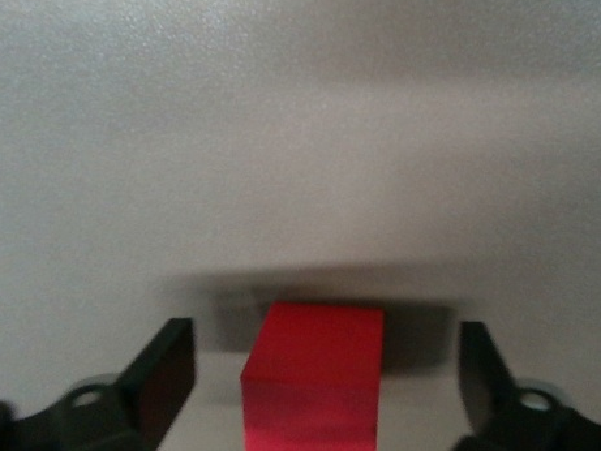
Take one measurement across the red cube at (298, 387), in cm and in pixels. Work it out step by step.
Actual size ≈ 3.3 cm
Edges: (241, 385), (379, 392)
Size in pixels = √((379 - 241)² + (392 - 385)²) = 138 px
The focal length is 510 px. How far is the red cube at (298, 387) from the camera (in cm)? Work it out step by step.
Distance = focal length · actual size / size in pixels = 510 · 3.3 / 138 = 12.2 cm
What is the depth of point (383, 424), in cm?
16.6
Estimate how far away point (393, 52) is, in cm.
13.2
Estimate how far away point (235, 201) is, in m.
0.147
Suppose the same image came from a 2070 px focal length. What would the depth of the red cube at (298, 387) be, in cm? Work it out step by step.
Distance = focal length · actual size / size in pixels = 2070 · 3.3 / 138 = 49.5 cm
